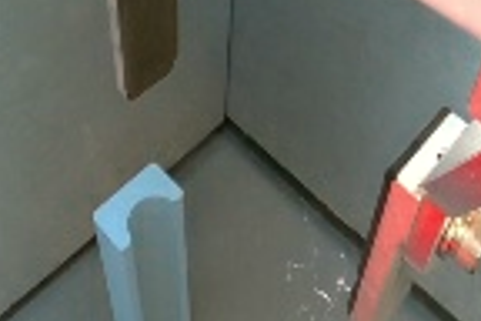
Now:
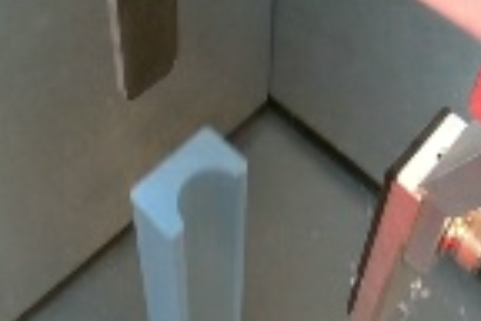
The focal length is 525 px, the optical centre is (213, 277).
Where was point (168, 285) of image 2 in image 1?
[123, 285]
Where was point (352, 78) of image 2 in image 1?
[293, 104]
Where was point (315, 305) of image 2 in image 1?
[256, 298]
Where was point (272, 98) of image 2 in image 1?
[228, 117]
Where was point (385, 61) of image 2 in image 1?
[320, 91]
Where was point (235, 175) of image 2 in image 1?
[172, 201]
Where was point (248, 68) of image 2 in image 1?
[207, 94]
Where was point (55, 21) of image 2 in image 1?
[39, 62]
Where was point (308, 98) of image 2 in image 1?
[258, 120]
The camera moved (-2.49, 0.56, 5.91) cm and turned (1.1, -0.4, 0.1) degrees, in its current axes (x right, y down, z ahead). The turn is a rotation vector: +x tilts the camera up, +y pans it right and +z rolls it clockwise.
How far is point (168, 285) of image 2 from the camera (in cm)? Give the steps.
Same point in image 1: (123, 285)
Lens distortion: small
Corrected for the turn = (123, 285) rotated by (-1.1, 0.4, -0.1) degrees = (127, 295)
Disparity in x = 127 - 168 = -41 px
Pixels from centre = 127 - 213 = -86 px
Depth = (focal length * move right - pixels from centre * move ahead) / disparity = (525 * (-2.49) - (-86) * 5.91) / (-41) = (-1307.25 - (-508.26)) / (-41) = -798.99 / (-41) = 19.5 cm
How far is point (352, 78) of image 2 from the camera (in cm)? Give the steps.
Same point in image 1: (293, 104)
Lens distortion: small, but non-square pixels can throw off triangulation
Estimated depth: about 32.2 cm
